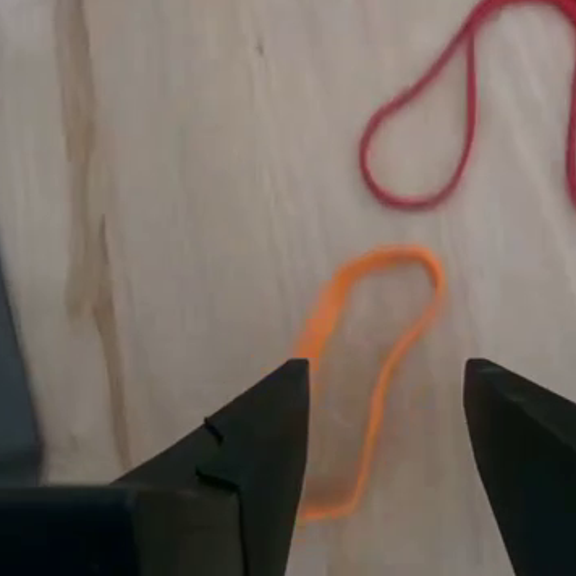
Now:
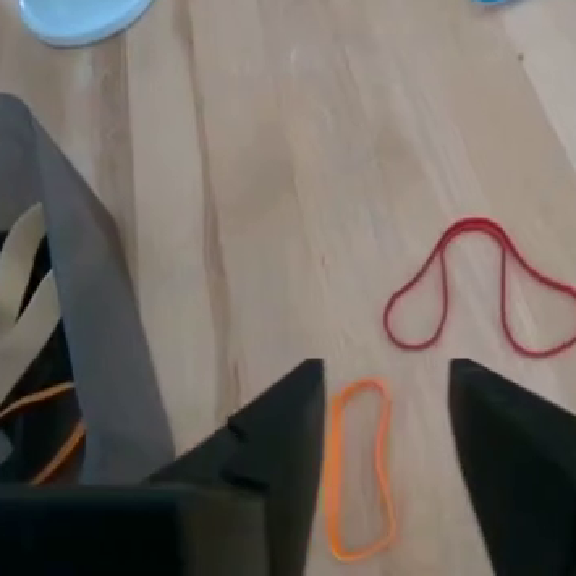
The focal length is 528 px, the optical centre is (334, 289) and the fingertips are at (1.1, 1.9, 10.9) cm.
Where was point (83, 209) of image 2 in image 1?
out of view
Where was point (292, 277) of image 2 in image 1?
[205, 73]
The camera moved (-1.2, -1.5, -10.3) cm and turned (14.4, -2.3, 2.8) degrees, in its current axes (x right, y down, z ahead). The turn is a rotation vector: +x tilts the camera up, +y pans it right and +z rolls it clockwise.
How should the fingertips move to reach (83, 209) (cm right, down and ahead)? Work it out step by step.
Same point in image 1: out of view, so can't triangulate
Estimated depth ≈ 25.3 cm
Right of the camera = (x - centre x) * depth / focal length = (83 - 334) * 25.3 / 528 = -12.0 cm
Down from the camera = (y - centre y) * depth / focal length = (209 - 289) * 25.3 / 528 = -3.8 cm
From the fingertips = (right, down, depth) - fingertips = (-12.0, -3.8, 25.3) - (1.1, 1.9, 10.9) = (-13.1, -5.7, 14.4) cm
Between the fingers? no
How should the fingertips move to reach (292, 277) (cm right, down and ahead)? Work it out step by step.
Same point in image 1: (205, 73)
Lens distortion: small
With the camera's turn undone = (205, 73) rotated by (-14.4, 2.3, -2.8) degrees = (228, 223)
Shift in x = 228 - 292 = -64 px
Pixels from centre = 228 - 334 = -106 px
Depth = (focal length * move right - pixels from centre * move ahead) / shift = (528 * (-1.2) - (-106) * (-10.3)) / (-64) = (-633.6 - 1091.8) / (-64) = -1725.4 / (-64) = 27.0 cm
Right of the camera = (x - centre x) * depth / focal length = (292 - 334) * 27.0 / 528 = -2.1 cm
Down from the camera = (y - centre y) * depth / focal length = (277 - 289) * 27.0 / 528 = -0.6 cm
From the fingertips = (right, down, depth) - fingertips = (-2.1, -0.6, 27.0) - (1.1, 1.9, 10.9) = (-3.2, -2.5, 16.1) cm
Between the fingers? no
